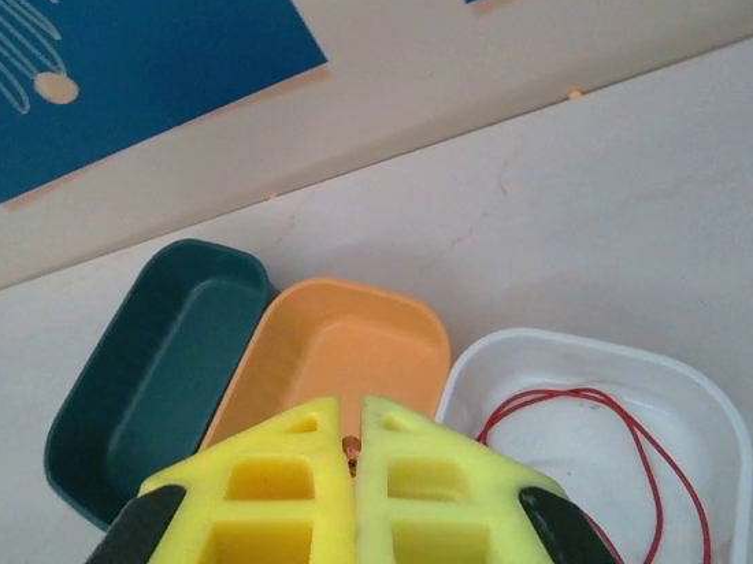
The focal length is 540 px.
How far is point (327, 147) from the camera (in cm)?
55.6
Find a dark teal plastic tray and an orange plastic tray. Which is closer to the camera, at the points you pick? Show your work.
Dark teal plastic tray: pixel (138, 407), depth ≈ 53.1 cm
Orange plastic tray: pixel (334, 337), depth ≈ 47.2 cm
Depths: 47.2 < 53.1
Answer: orange plastic tray
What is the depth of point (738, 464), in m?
0.269
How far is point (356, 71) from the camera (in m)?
0.479
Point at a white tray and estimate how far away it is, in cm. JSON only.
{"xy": [577, 441], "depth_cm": 35.6}
